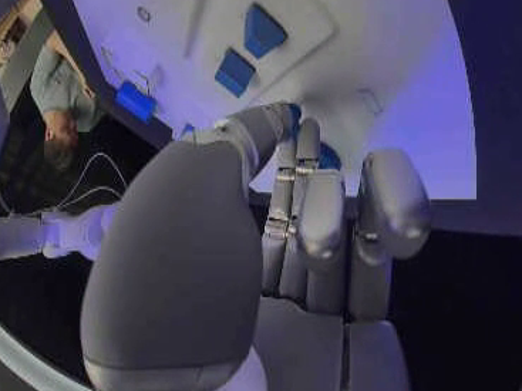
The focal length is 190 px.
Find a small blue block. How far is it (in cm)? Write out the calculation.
Position in the image: (265, 33)
Endpoints: (246, 20), (273, 47)
Apparent span = sqrt((273 - 246)^2 + (47 - 20)^2) = 38 px
Physical span: about 1.8 cm
Depth = focal length * physical span / apparent span = 190 * 1.8 / 38 = 9.0 cm
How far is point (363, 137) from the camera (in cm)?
13.0
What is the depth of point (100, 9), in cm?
13.1
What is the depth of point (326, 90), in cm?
11.7
